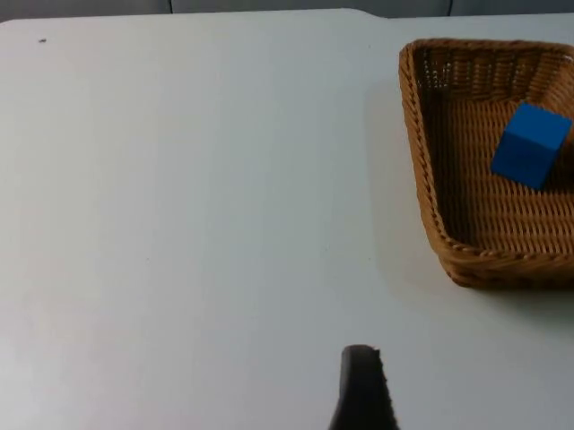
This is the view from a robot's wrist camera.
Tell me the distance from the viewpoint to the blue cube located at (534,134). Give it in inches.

20.0in

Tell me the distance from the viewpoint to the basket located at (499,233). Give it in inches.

19.9in

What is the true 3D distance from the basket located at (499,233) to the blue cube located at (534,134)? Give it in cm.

9.7cm

